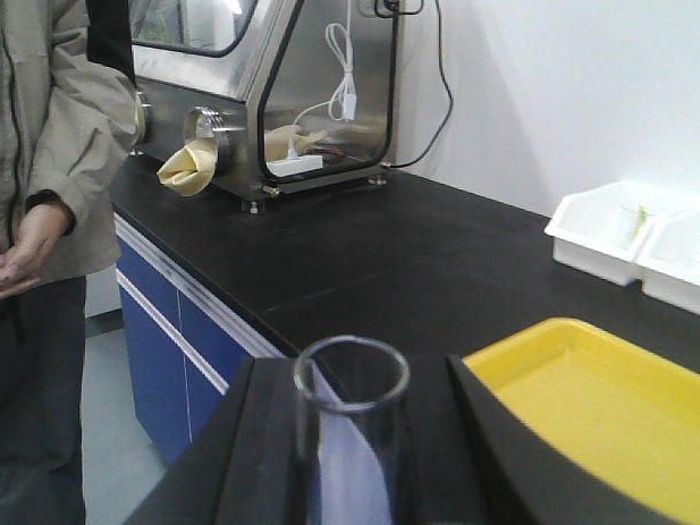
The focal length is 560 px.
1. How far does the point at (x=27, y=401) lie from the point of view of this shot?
The point at (x=27, y=401) sits about 89.2 centimetres away.
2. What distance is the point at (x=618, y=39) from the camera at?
106.0 centimetres from the camera.
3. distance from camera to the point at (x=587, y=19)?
Looks like 109.8 centimetres.
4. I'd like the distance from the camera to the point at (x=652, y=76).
Its depth is about 103.1 centimetres.
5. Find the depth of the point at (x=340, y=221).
It's about 119.2 centimetres away.
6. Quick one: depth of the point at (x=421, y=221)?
Its depth is about 120.9 centimetres.
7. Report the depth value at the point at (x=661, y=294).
Approximately 89.5 centimetres.
